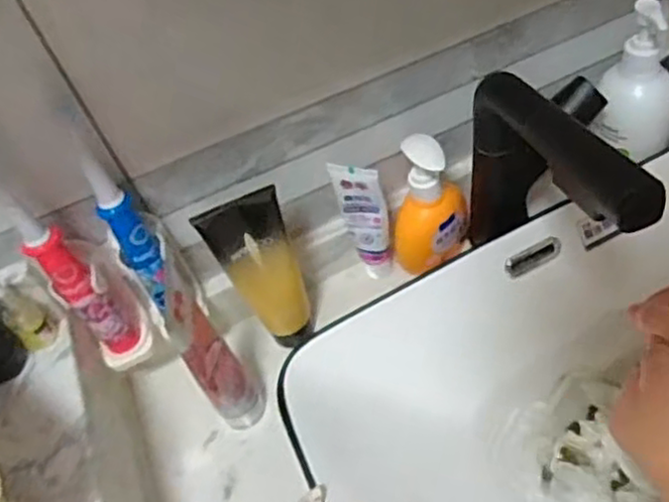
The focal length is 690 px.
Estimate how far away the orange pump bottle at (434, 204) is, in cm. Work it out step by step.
Endpoints: (428, 134), (416, 275)
Actual span ≈ 11.7 cm
Span in the image = sqrt((428 - 416)^2 + (275 - 134)^2) = 142 px
Depth = focal length * actual span / span in the image = 690 * 11.7 / 142 = 56.9 cm
